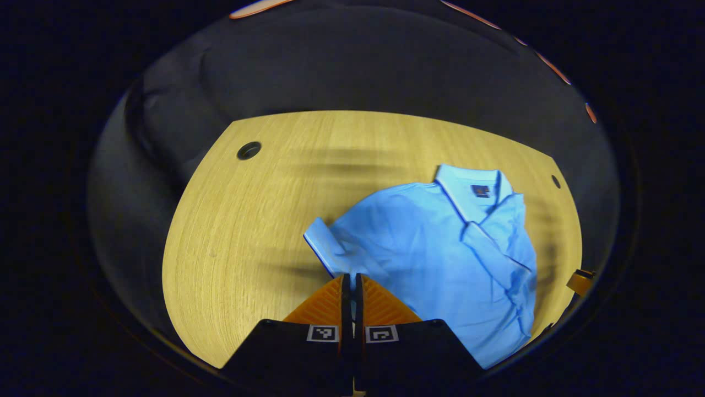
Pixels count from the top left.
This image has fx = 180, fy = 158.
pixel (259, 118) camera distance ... 360 mm
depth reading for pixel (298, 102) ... 350 mm
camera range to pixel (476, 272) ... 182 mm
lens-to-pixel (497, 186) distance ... 246 mm
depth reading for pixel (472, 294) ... 166 mm
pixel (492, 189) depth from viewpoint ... 244 mm
